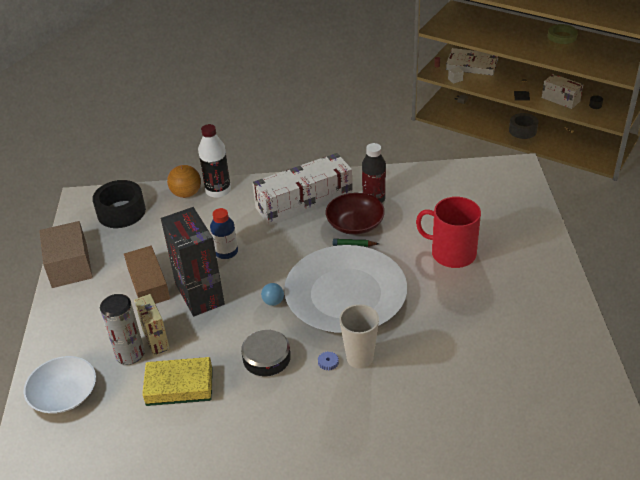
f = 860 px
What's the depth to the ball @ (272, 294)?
~5.2 feet
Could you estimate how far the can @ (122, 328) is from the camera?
~4.8 feet
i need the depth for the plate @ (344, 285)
~5.4 feet
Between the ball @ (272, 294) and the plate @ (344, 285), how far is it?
~0.5 feet
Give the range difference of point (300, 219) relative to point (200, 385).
~1.2 feet
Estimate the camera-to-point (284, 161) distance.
~11.1 feet
